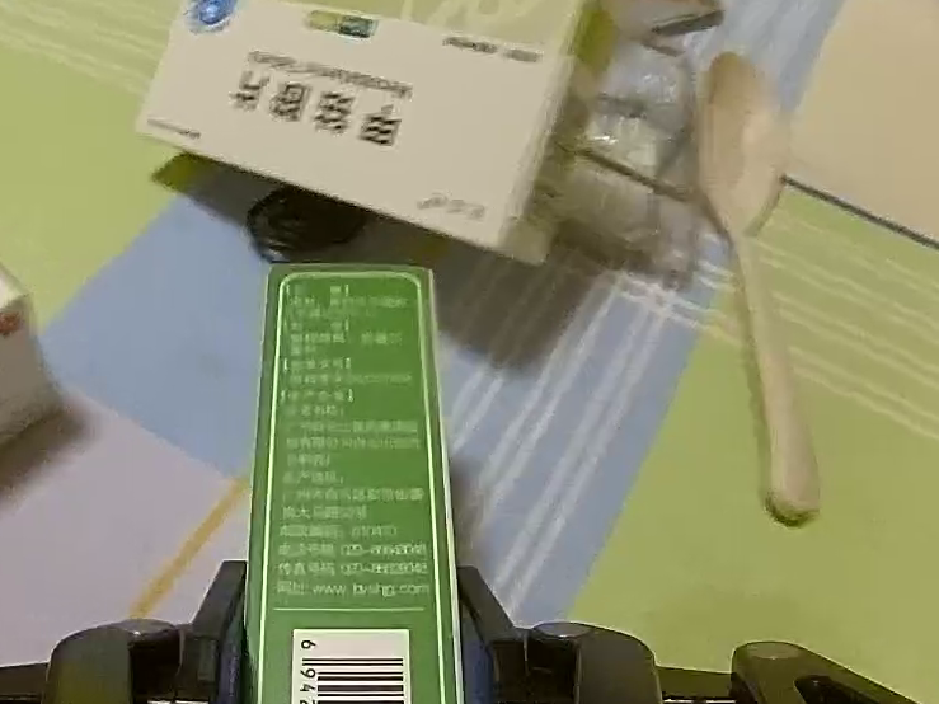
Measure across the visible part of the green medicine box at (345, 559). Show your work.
Actual size ≈ 2.7 cm
Opposite edges: (248, 559), (455, 559)
Size in the image = 455 - 248 = 207 px
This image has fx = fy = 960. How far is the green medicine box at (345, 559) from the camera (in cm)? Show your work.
Distance from the camera = focal length * actual size / size in the image = 960 * 2.7 / 207 = 12.5 cm
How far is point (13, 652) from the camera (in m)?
0.182
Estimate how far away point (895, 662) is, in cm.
17.6
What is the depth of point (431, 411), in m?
0.135
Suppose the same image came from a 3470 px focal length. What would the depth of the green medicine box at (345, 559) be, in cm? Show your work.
Distance from the camera = focal length * actual size / size in the image = 3470 * 2.7 / 207 = 45.3 cm
